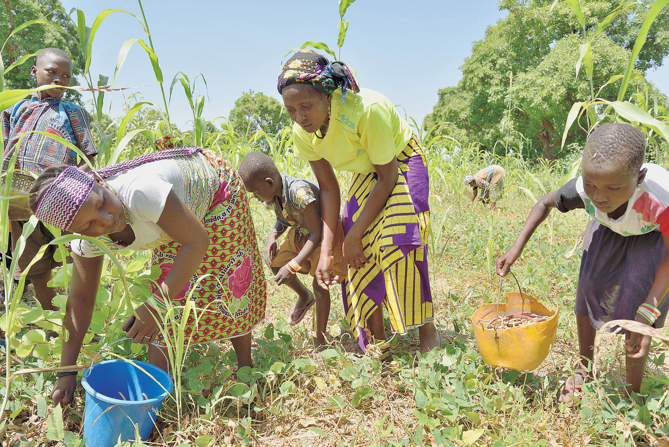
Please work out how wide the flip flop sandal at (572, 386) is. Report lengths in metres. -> about 0.075 m
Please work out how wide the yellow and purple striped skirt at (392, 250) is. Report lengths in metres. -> about 0.394 m
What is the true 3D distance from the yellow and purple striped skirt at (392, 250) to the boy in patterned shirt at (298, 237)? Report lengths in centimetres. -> about 65.3 cm
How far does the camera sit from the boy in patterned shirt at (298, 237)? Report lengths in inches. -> about 108.0 in
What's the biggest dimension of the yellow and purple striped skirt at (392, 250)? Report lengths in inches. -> about 39.9 in
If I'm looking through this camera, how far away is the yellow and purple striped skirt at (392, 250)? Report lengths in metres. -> about 2.278 m
